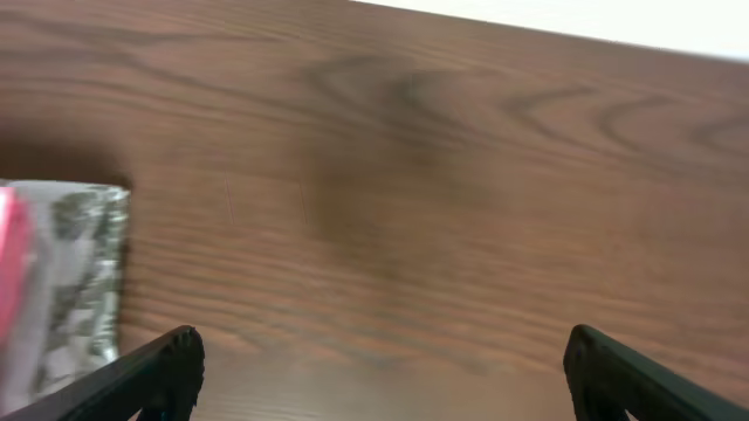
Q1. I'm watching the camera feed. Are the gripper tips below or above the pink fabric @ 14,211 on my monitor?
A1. Below.

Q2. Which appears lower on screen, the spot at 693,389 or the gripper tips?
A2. The spot at 693,389.

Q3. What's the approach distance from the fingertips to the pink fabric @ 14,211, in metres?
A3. 0.126 metres.

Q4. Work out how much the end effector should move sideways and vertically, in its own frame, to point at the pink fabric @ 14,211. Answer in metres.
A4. 0.212 metres left and 0.025 metres down.

